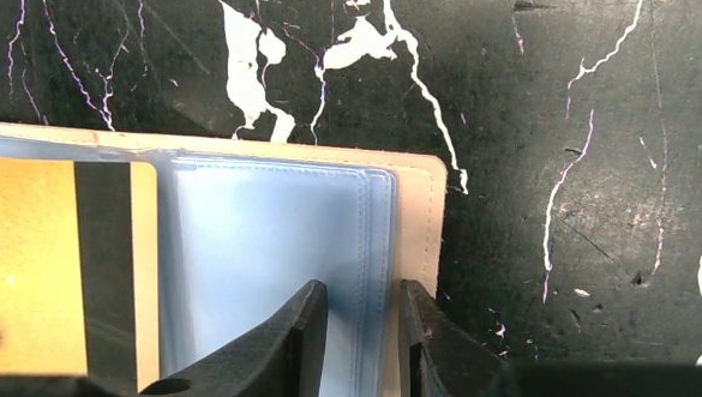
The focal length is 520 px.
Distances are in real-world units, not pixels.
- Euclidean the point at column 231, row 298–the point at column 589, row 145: 4.3 inches
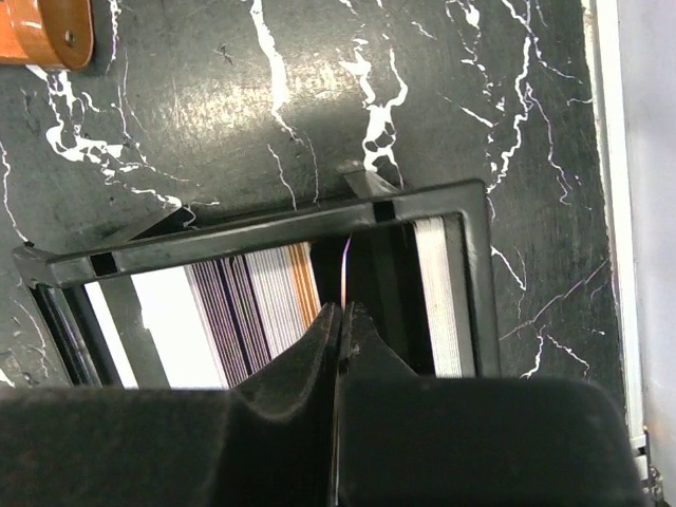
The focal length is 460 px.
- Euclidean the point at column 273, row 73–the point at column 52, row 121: 3.9 inches
